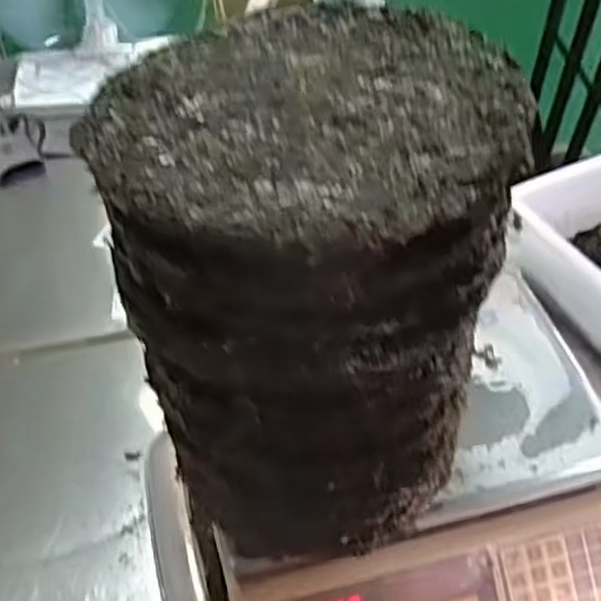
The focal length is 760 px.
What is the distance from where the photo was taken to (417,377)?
407mm

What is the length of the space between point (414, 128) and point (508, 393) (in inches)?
12.77

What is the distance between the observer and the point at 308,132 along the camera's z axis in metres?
0.353

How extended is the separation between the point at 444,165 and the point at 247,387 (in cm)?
13.6

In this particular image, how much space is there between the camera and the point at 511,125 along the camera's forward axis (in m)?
0.347

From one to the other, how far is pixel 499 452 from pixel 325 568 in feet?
0.528

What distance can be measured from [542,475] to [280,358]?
0.299 meters

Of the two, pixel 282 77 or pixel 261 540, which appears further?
pixel 261 540

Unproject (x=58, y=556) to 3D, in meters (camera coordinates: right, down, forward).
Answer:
(-0.266, 0.281, 0.821)

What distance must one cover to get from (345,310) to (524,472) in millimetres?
297

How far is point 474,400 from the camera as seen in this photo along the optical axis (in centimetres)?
61.2

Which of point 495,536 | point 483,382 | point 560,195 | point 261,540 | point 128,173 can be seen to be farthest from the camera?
point 560,195

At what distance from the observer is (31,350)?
1.049m

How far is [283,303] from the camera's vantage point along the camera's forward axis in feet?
1.117

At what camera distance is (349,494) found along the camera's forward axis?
429 millimetres

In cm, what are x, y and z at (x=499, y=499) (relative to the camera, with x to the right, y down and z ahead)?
(14.9, 14.8, 55.4)

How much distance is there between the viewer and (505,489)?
55.6cm

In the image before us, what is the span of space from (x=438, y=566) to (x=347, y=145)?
1.149ft

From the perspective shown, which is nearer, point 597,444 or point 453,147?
point 453,147

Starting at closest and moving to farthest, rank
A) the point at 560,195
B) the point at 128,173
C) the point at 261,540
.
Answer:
1. the point at 128,173
2. the point at 261,540
3. the point at 560,195

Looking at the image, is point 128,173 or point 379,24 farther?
point 379,24

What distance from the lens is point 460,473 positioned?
56.5 cm

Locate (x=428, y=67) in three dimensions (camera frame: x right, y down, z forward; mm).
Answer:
(64, -114, 392)
